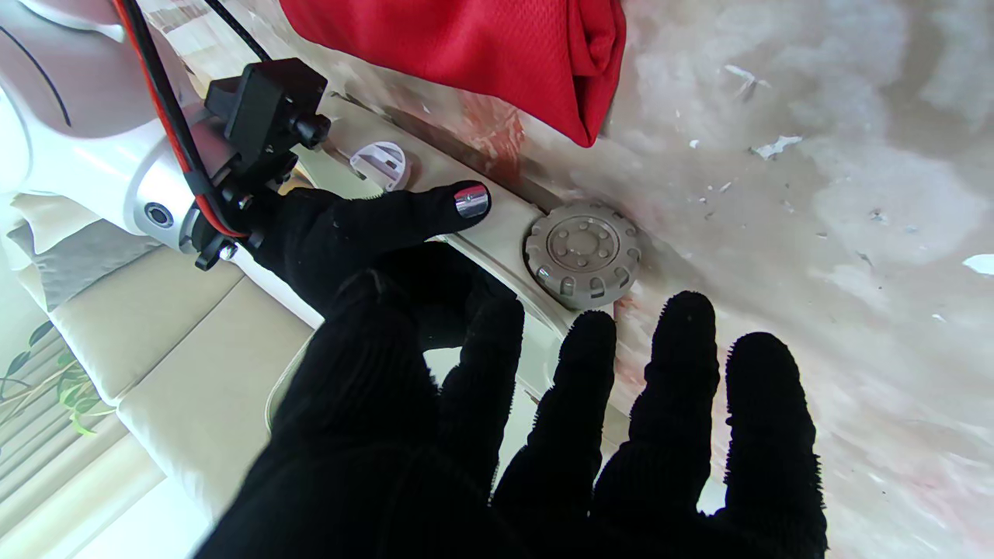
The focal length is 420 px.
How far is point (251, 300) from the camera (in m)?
0.579
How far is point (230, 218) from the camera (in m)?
0.200
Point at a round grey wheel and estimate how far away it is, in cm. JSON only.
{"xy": [581, 245], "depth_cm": 20.5}
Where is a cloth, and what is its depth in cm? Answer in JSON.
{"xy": [526, 51], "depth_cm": 14.5}
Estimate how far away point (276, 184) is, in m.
0.233
